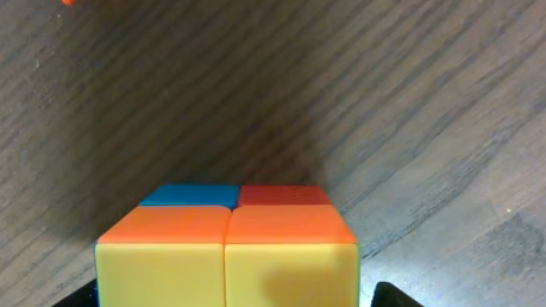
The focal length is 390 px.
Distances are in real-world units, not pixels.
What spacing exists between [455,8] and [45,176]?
0.131 m

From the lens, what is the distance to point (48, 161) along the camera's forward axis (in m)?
0.115

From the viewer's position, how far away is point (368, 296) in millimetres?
123

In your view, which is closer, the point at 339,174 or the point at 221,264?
the point at 221,264

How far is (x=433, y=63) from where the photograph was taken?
115 millimetres

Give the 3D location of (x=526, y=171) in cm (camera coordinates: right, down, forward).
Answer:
(7.5, 0.6, 12.0)

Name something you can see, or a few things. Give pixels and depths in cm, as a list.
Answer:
- multicoloured plastic cube (167,277): 7.1 cm

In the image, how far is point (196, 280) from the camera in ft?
0.234

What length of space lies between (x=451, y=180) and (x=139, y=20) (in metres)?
0.104

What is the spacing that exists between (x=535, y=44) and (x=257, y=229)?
0.097 meters

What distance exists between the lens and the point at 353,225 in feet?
0.395

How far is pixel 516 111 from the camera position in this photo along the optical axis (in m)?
0.118

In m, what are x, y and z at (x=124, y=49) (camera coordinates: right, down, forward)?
(-0.044, -0.031, 0.112)

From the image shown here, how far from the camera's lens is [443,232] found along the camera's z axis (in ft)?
0.399

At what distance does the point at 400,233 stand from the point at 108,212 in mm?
91

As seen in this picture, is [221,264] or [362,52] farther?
[362,52]

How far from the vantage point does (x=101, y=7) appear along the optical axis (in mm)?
110
